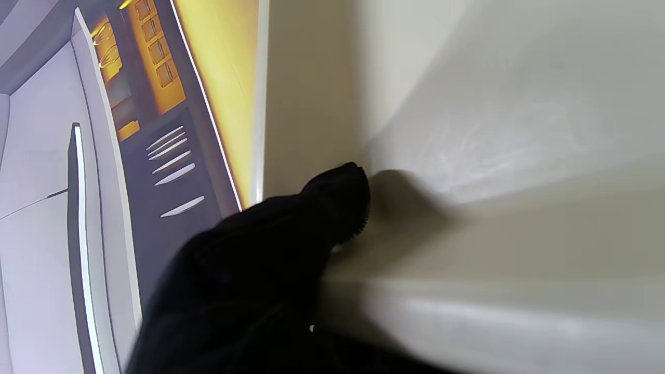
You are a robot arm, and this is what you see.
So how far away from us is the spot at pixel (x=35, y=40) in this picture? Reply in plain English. In this image, the depth of the spot at pixel (x=35, y=40) is roughly 23.3 inches.
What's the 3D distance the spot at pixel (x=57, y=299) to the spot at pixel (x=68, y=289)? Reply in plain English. The real-world distance between the spot at pixel (x=57, y=299) and the spot at pixel (x=68, y=289) is approximately 0.7 inches.
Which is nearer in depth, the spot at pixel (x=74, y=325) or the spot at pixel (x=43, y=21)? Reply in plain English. Looking at the spot at pixel (x=74, y=325) and the spot at pixel (x=43, y=21), what sits nearer the lens is the spot at pixel (x=74, y=325).
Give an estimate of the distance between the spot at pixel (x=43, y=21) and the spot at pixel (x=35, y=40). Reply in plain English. From the spot at pixel (x=43, y=21) to the spot at pixel (x=35, y=40) it is 2.0 inches.
